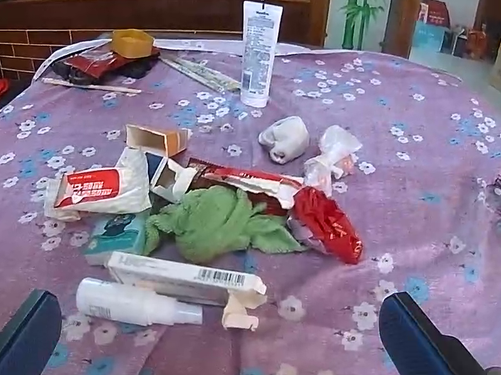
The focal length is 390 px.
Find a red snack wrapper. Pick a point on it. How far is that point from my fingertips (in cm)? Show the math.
Where the fingertips would meet: pixel (224, 288), depth ≈ 12.9 cm
Red snack wrapper: pixel (315, 212), depth ≈ 31.9 cm
Forward = object depth - fingertip depth = 31.9 - 12.9 = 19.0 cm
Right of the fingertips ≈ 7.9 cm
Down from the fingertips ≈ -1.1 cm
Total distance = √(forward² + right² + down²) = √(19.0² + 7.9² + (-1.1)²) = 20.6 cm
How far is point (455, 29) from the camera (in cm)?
346.3
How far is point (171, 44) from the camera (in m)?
0.777
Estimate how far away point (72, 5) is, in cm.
101.6
